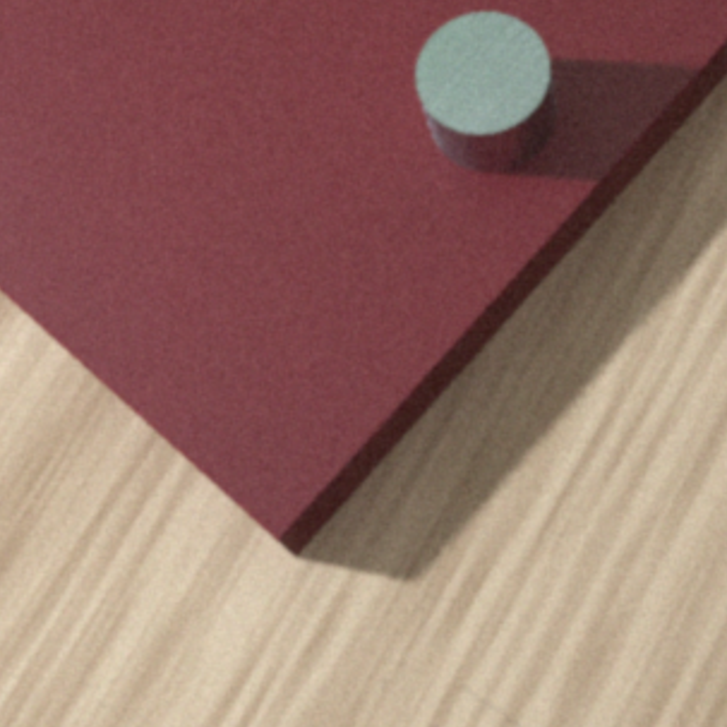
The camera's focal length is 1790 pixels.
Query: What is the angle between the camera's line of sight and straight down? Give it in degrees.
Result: 20
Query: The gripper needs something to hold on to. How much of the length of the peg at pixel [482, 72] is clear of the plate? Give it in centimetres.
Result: 1.4
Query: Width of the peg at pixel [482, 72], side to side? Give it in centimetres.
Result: 1.9
